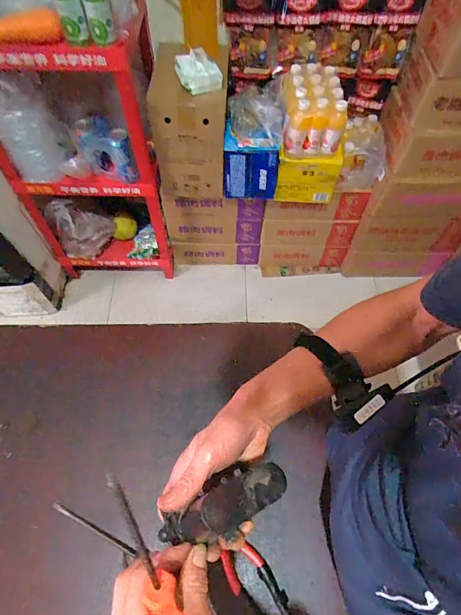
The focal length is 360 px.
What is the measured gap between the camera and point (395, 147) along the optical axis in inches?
44.93

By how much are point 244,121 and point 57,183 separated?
0.602 meters

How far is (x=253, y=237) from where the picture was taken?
4.886 ft

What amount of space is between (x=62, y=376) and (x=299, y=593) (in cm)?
50.1

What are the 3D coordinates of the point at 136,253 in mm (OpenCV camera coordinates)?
(-375, -217, 1451)

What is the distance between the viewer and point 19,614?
493 millimetres

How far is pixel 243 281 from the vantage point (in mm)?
1568

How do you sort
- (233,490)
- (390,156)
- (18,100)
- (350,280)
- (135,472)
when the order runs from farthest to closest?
(350,280) > (390,156) > (18,100) > (135,472) > (233,490)

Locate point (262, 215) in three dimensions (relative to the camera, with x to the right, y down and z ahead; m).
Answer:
(0.120, -0.350, 1.381)

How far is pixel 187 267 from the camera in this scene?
1.595 m

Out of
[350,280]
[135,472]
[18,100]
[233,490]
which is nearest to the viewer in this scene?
[233,490]

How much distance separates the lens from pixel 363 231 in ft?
4.487

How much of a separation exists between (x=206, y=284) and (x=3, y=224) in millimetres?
767

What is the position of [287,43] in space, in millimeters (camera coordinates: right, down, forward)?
(158, -734, 1011)

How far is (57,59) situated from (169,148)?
0.340 m

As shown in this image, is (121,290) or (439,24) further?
(121,290)

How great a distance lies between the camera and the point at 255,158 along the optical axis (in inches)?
42.71

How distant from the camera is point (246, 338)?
2.234 ft

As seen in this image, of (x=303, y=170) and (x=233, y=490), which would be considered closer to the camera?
(x=233, y=490)

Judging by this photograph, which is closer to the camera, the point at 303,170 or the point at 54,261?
the point at 303,170

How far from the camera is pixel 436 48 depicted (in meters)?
0.945

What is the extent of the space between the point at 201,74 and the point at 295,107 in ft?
0.856

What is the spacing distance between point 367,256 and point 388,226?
0.579ft
